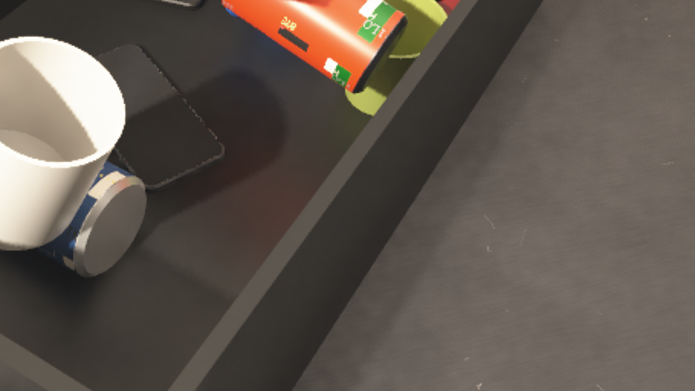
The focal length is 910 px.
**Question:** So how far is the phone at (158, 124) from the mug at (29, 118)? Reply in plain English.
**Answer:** Best guess: 152 millimetres.

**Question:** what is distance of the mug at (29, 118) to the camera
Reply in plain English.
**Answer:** About 556 millimetres.

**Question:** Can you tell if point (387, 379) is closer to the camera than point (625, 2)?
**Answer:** Yes.

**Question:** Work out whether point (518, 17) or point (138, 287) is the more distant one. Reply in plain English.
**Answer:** Point (518, 17) sits farther back.

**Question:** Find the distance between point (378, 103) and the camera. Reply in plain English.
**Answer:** Roughly 723 millimetres from the viewpoint.

